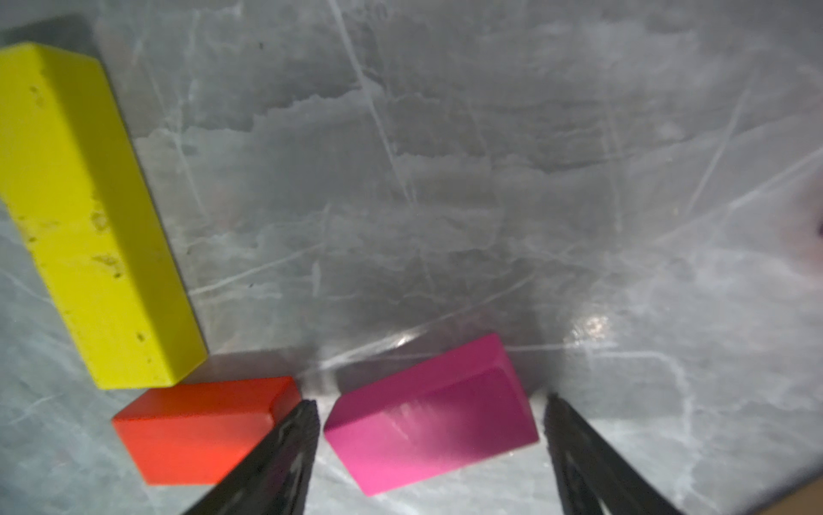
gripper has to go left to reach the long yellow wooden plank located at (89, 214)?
yep

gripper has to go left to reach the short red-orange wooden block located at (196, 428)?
yep

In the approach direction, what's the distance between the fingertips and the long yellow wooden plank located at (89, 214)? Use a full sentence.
Only counting the approach direction, the long yellow wooden plank located at (89, 214) is forward of the fingertip plane by 1.0 cm.

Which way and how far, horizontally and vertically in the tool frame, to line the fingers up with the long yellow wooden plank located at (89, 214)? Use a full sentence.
The alignment correction needed for the long yellow wooden plank located at (89, 214) in the gripper's own frame is 8.9 cm to the left and 6.2 cm up.

